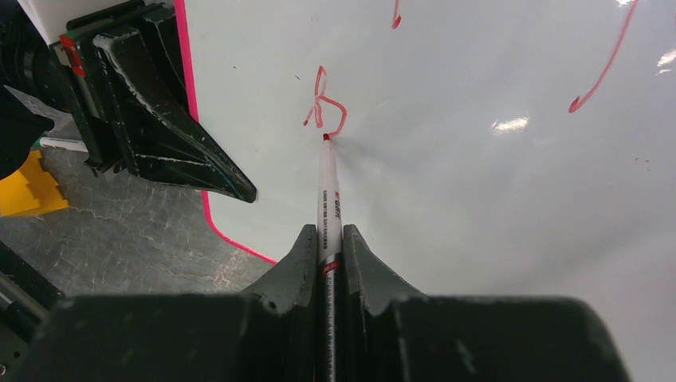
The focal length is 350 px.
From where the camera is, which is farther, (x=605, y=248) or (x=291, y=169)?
(x=291, y=169)

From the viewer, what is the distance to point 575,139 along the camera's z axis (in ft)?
0.45

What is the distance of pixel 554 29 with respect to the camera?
0.12 metres

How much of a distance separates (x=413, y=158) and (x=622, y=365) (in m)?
0.14

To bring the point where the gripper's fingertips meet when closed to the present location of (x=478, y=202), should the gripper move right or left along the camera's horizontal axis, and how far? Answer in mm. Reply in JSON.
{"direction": "right", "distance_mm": 73}

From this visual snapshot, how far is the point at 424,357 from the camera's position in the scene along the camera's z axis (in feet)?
0.11

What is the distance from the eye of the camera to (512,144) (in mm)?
147

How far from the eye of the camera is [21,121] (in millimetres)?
230

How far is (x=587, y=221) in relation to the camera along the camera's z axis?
0.513 feet

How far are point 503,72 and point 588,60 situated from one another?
0.03m

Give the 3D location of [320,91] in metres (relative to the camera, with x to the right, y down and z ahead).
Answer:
(-0.008, -0.049, 0.167)

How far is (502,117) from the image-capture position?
0.466 feet

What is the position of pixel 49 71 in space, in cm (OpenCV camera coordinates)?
(-16.5, -7.0, 19.5)

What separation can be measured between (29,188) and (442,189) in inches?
14.01

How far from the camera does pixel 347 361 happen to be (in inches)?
3.49

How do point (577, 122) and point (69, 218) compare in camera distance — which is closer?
point (577, 122)

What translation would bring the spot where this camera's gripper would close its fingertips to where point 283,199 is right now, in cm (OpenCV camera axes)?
(-3.4, -1.2, 8.3)

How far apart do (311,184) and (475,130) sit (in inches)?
3.97

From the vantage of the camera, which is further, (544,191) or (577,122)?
(544,191)

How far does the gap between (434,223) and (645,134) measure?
97 mm

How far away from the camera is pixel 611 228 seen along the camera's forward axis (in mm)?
154

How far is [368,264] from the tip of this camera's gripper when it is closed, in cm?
5.3

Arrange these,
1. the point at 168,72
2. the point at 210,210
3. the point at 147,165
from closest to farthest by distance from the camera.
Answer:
1. the point at 168,72
2. the point at 147,165
3. the point at 210,210

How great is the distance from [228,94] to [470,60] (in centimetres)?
12.6

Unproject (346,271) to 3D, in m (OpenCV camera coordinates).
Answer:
(0.003, 0.023, 0.098)

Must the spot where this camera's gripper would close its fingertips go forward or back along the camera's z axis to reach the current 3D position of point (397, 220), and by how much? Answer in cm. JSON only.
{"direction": "forward", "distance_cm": 5.4}

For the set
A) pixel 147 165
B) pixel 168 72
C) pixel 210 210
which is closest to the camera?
pixel 168 72
